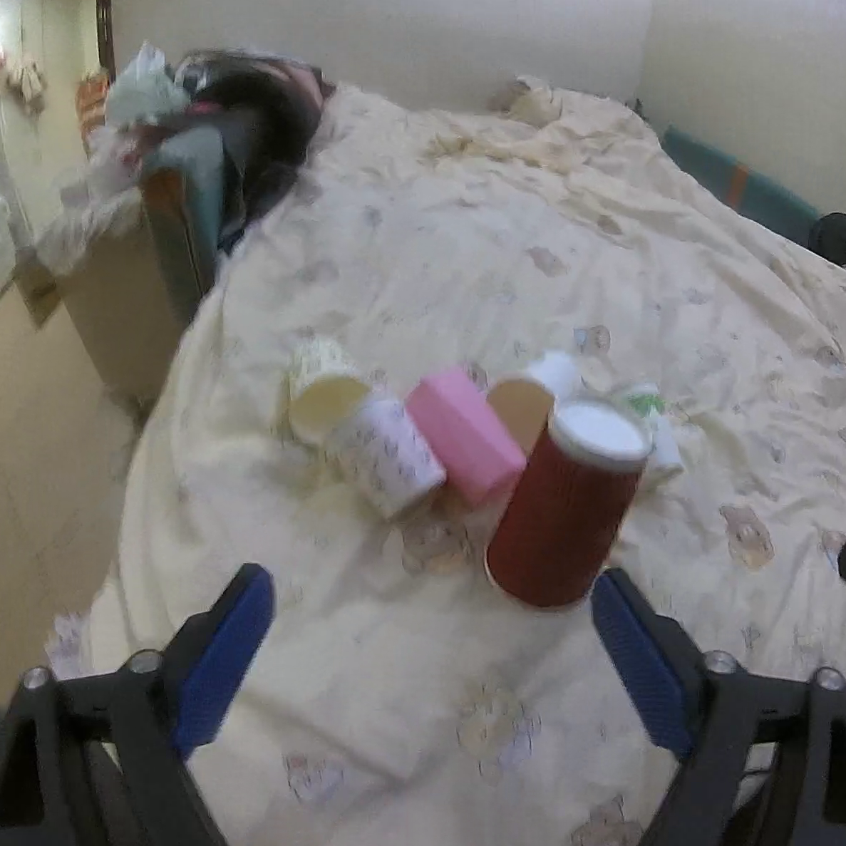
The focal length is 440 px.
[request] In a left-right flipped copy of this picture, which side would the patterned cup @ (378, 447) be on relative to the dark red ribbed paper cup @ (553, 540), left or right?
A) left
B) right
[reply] B
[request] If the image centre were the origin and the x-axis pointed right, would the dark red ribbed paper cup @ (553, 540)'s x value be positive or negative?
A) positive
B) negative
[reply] A
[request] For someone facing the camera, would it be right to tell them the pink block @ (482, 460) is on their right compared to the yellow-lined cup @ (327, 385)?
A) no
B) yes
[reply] A
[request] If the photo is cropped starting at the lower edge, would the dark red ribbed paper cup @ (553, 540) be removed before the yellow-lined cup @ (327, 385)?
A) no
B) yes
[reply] B
